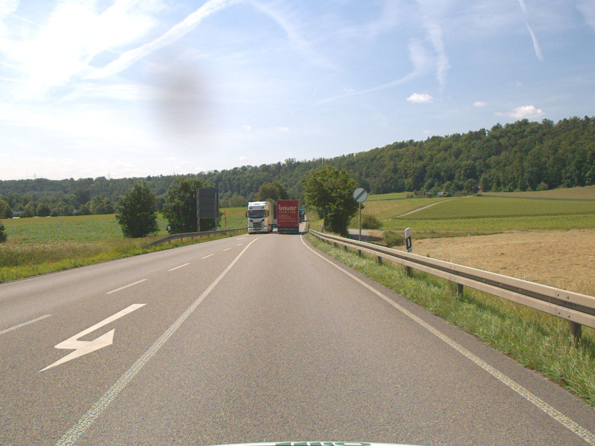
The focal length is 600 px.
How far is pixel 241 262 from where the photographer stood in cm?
2205

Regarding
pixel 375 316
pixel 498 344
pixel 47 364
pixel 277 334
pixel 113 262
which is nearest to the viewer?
pixel 47 364

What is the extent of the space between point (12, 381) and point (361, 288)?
28.8ft

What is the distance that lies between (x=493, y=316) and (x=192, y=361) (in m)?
4.27

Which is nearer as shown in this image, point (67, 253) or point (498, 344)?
point (498, 344)

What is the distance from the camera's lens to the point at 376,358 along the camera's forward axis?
6.72 meters

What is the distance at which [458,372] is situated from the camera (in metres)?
6.11

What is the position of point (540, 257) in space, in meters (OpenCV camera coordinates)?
(23.54, 3.15, 58.55)

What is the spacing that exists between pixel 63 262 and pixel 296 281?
12496 mm

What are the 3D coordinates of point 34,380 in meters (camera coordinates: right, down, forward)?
(-2.50, 1.43, 5.70)

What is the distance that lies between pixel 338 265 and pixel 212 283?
670 cm

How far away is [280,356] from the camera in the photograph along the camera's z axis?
6664mm

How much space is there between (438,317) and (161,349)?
4.56m

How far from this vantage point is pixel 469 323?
8.47 meters

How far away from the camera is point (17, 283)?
15.8m

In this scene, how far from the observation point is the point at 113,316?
31.3 ft

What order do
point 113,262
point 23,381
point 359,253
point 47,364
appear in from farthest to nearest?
1. point 113,262
2. point 359,253
3. point 47,364
4. point 23,381

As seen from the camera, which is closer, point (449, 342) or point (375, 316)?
point (449, 342)

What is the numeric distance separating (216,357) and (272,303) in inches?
172

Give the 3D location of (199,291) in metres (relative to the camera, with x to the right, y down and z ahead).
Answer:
(-2.09, 1.39, 12.73)

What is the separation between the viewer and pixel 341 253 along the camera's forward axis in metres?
24.6

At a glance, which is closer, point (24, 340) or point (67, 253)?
point (24, 340)

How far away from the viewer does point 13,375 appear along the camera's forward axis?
585 cm
